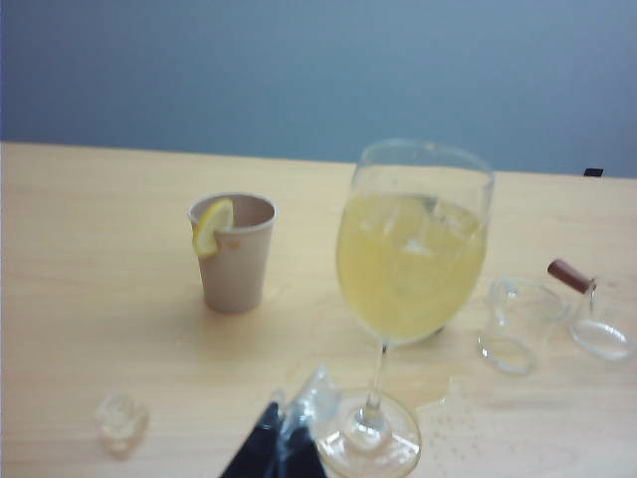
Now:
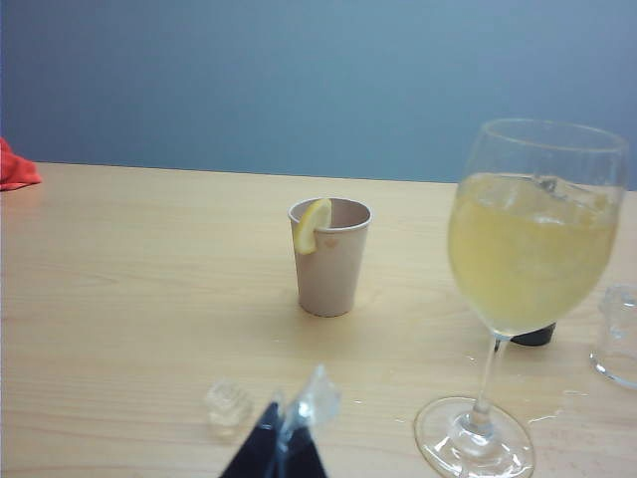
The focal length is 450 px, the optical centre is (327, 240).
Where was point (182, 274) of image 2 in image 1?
[77, 272]
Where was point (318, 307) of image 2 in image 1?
[223, 305]
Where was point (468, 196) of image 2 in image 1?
[351, 219]
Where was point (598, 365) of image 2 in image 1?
[484, 351]
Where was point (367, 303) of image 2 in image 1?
[275, 297]
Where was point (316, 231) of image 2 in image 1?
[216, 234]
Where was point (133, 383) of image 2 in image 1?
[19, 400]
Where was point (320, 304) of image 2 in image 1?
[226, 302]
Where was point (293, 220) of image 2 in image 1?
[192, 220]
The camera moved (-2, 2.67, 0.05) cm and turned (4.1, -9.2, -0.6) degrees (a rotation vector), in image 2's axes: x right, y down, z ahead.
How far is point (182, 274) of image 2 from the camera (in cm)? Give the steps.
In image 1: (77, 272)
Lens distortion: small
Corrected for the turn = (77, 272) rotated by (-4.1, 9.2, 0.6) degrees = (163, 299)
Disparity in y = 299 - 274 = 25 px
Pixels from centre = 299 - 240 = 59 px
Depth = (focal length · move down - pixels from centre · move ahead) / disparity = (450 · 2.67 - 59 · 0.05) / 25 = (1201.5 - 2.95) / 25 = 1198.55 / 25 = 47.9 cm
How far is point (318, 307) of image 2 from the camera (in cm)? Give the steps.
In image 1: (223, 305)
Lens distortion: small
Corrected for the turn = (223, 305) rotated by (-4.1, 9.2, 0.6) degrees = (295, 336)
Disparity in y = 336 - 307 = 29 px
Pixels from centre = 336 - 240 = 96 px
Depth = (focal length · move down - pixels from centre · move ahead) / disparity = (450 · 2.67 - 96 · 0.05) / 29 = (1201.5 - 4.8) / 29 = 1196.7 / 29 = 41.3 cm
